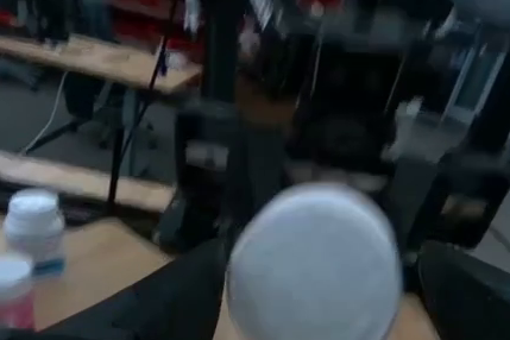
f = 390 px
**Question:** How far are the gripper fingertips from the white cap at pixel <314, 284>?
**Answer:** 1.6 centimetres

